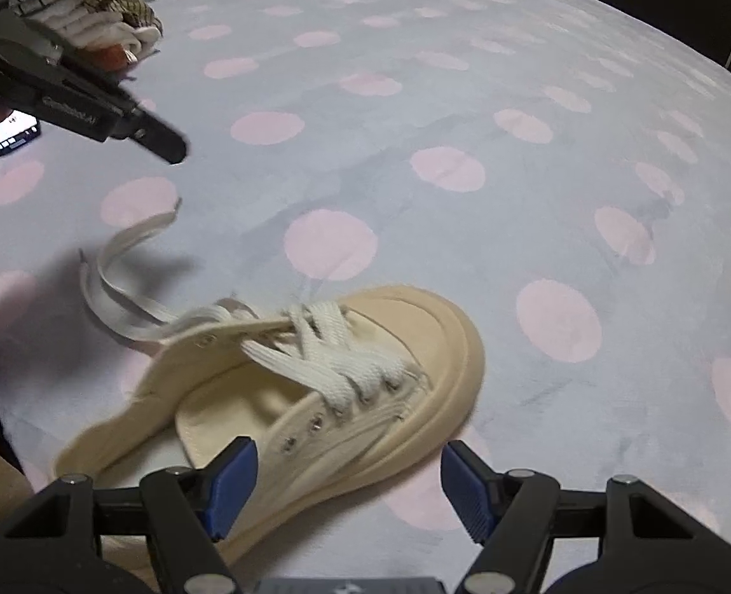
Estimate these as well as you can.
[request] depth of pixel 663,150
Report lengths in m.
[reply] About 0.541 m.
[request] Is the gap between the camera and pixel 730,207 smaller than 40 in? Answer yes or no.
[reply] Yes.
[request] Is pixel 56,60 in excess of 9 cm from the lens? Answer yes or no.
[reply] Yes.
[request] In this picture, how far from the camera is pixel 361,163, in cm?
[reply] About 43.4 cm.
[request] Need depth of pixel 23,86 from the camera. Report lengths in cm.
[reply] About 15.4 cm.
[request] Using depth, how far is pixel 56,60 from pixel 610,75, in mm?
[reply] About 830 mm.
